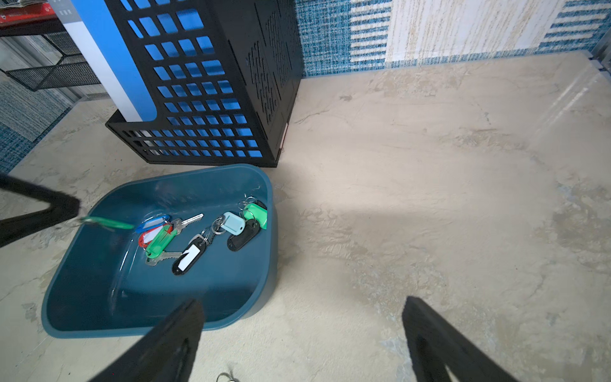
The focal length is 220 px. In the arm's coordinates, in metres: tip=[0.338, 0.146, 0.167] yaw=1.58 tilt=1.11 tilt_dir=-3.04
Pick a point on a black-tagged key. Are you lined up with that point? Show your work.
Black-tagged key: pixel (236, 242)
Going straight down, the gripper lands at: (329, 339)
Gap right in the picture ≈ -0.115 m
Gap up in the picture ≈ 0.100 m
Picture right, in the arm's axes = (cos(yaw), sin(yaw)) = (cos(1.58), sin(1.58)) = (-0.009, 1.000)
Picture up, in the arm's axes = (-sin(yaw), cos(yaw)) = (-1.000, -0.009)
Move = gap right × picture right + gap up × picture up = -0.115 × (-0.009, 1.000) + 0.100 × (-1.000, -0.009) = (-0.099, -0.116) m
Target = tip + move = (0.338, 0.146) + (-0.099, -0.116) = (0.239, 0.030) m
Length of the move = √((-0.099)² + (-0.116)²) = 0.153 m
Lined up (within 0.02 m)? 0.153 ≥ 0.02, so no
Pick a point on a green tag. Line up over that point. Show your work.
Green tag: pixel (255, 211)
Going straight down, the gripper lands at: (329, 339)
Gap right in the picture ≈ -0.091 m
Gap up in the picture ≈ 0.138 m
Picture right, in the arm's axes = (cos(yaw), sin(yaw)) = (cos(1.58), sin(1.58)) = (-0.009, 1.000)
Picture up, in the arm's axes = (-sin(yaw), cos(yaw)) = (-1.000, -0.009)
Move = gap right × picture right + gap up × picture up = -0.091 × (-0.009, 1.000) + 0.138 × (-1.000, -0.009) = (-0.137, -0.092) m
Target = tip + move = (0.338, 0.146) + (-0.137, -0.092) = (0.201, 0.054) m
Length of the move = √((-0.137)² + (-0.092)²) = 0.165 m
Lined up to begin with (within 0.02 m)? 0.165 ≥ 0.02, so no
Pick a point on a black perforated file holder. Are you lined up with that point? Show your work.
Black perforated file holder: pixel (215, 52)
Going straight down, the gripper lands at: (329, 339)
Gap right in the picture ≈ -0.086 m
Gap up in the picture ≈ 0.213 m
Picture right, in the arm's axes = (cos(yaw), sin(yaw)) = (cos(1.58), sin(1.58)) = (-0.009, 1.000)
Picture up, in the arm's axes = (-sin(yaw), cos(yaw)) = (-1.000, -0.009)
Move = gap right × picture right + gap up × picture up = -0.086 × (-0.009, 1.000) + 0.213 × (-1.000, -0.009) = (-0.212, -0.088) m
Target = tip + move = (0.338, 0.146) + (-0.212, -0.088) = (0.126, 0.058) m
Length of the move = √((-0.212)² + (-0.088)²) = 0.230 m
Lined up (within 0.02 m)? 0.230 ≥ 0.02, so no
